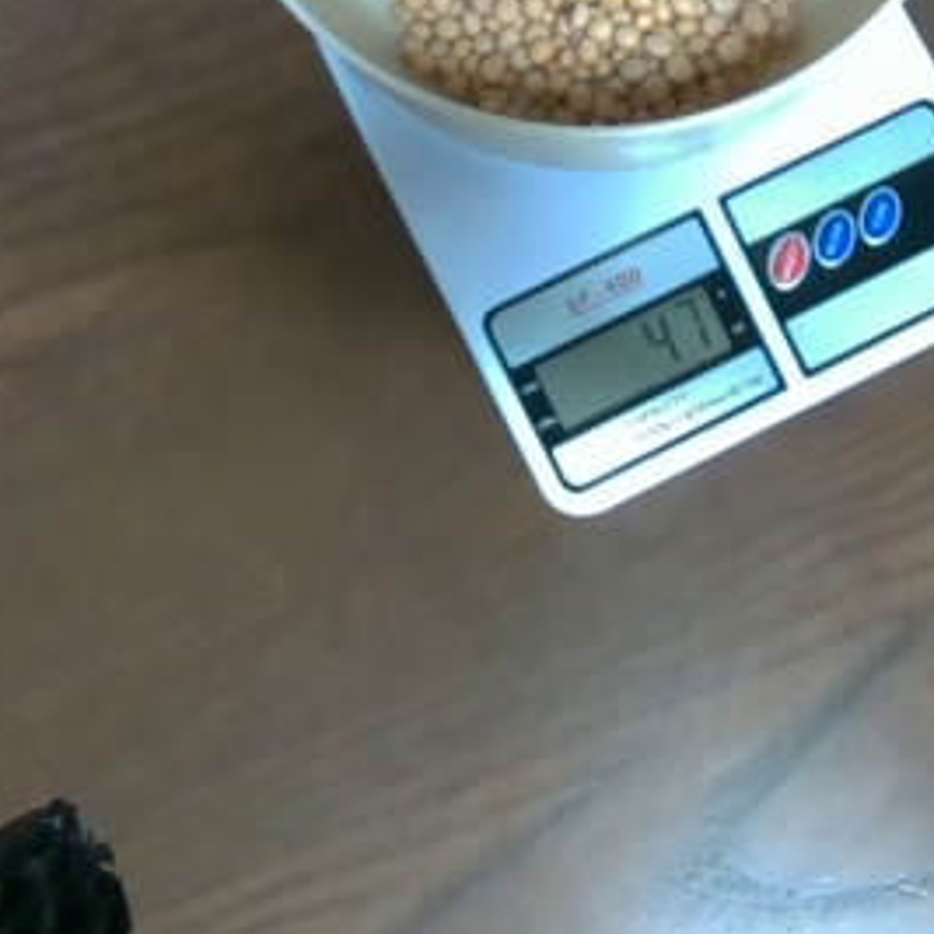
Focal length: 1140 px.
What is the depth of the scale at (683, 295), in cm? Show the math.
Physical size ~ 14.9 cm
Opposite edges: (445, 293), (924, 53)
Size in the image = sqrt((924 - 445)**2 + (293 - 53)**2) = 536 px
Depth = focal length * physical size / size in the image = 1140 * 14.9 / 536 = 31.7 cm
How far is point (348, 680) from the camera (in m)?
0.320
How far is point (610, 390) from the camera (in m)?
0.312
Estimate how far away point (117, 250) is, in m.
0.331
